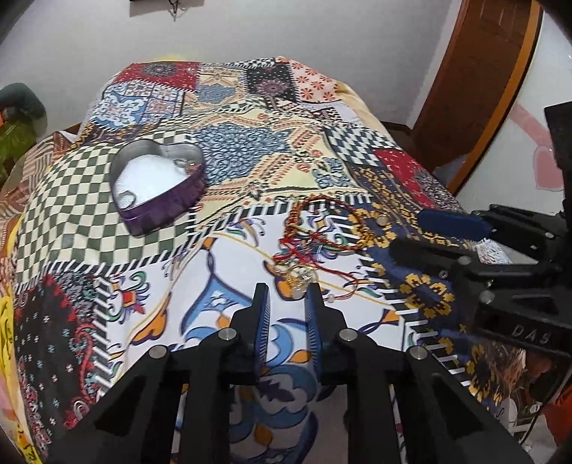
If I'm looking through this camera, how far away is point (273,221)? Tell me briefly.
=> 16.7 cm from the camera.
Depth to point (132,219), please. Tell me briefly.
=> I'd estimate 16.0 cm.
How far away does point (338,371) sit from the point where this was shot? Tell me briefly.
=> Looks like 6.5 cm.
